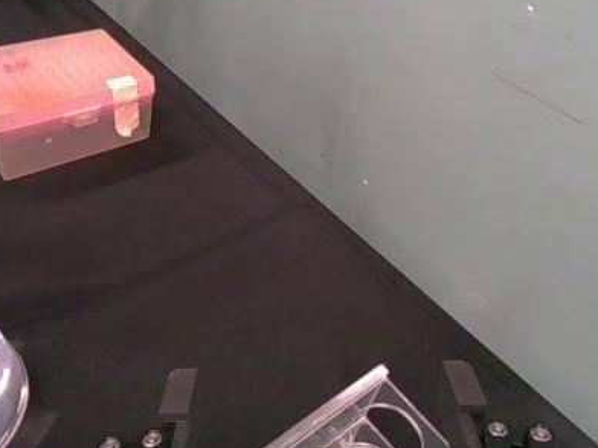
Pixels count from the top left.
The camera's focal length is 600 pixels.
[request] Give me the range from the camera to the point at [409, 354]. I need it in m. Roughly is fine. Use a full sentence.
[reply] The point at [409, 354] has a depth from the camera of 0.37 m.
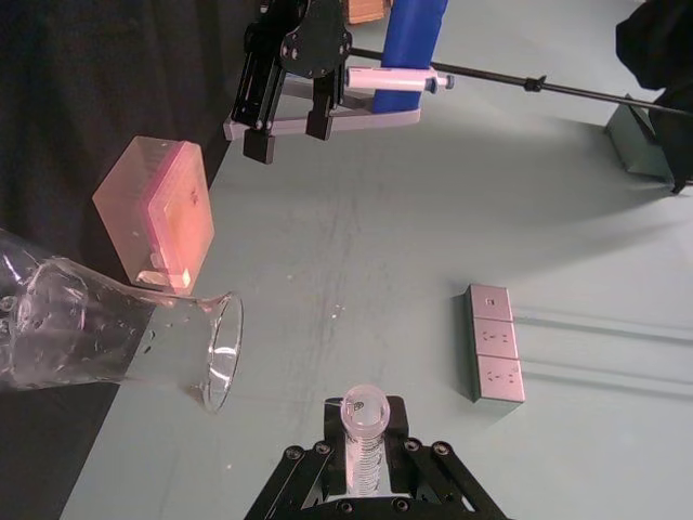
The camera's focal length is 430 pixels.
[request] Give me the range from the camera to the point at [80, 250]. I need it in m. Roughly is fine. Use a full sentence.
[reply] The point at [80, 250] has a depth from the camera of 0.31 m.
